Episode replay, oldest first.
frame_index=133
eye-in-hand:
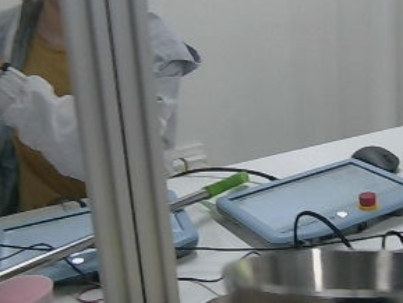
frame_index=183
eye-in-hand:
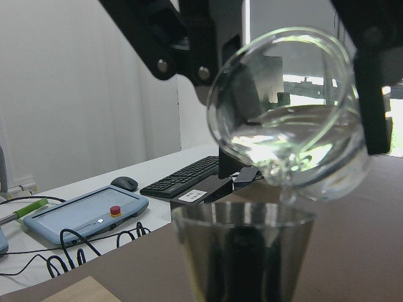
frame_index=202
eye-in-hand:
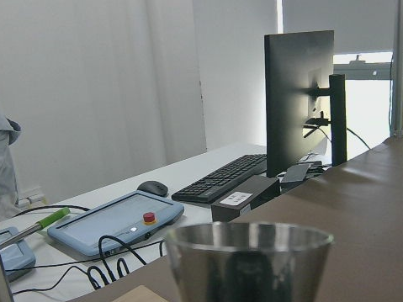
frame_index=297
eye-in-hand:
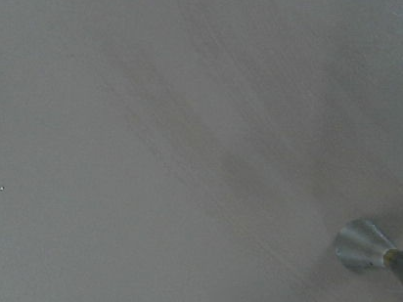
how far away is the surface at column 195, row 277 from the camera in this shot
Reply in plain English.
I'd say 34.5 cm.

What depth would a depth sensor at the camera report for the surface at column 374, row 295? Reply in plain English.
Roughly 36.1 cm.

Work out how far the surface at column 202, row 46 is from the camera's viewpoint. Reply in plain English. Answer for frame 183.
Looks like 13.4 cm.

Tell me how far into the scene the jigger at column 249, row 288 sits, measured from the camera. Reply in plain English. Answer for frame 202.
The jigger at column 249, row 288 sits about 16.3 cm away.

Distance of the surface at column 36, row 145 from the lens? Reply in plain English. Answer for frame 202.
244.5 cm, roughly.

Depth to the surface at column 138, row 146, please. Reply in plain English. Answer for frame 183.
265.3 cm or so.

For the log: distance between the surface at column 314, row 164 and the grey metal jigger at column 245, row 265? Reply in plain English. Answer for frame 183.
Close to 5.5 cm.

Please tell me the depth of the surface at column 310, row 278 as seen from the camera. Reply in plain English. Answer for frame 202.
17.0 cm, roughly.

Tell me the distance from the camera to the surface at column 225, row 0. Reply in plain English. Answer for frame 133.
About 262.9 cm.

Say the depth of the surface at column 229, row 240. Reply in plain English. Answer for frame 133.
About 101.7 cm from the camera.

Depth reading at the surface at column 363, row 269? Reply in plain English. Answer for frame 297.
About 36.1 cm.

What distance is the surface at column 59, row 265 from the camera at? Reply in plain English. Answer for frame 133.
93.3 cm from the camera.

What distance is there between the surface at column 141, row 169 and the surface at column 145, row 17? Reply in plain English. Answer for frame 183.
About 130.4 cm, straight-line.

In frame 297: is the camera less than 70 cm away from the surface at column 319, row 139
yep

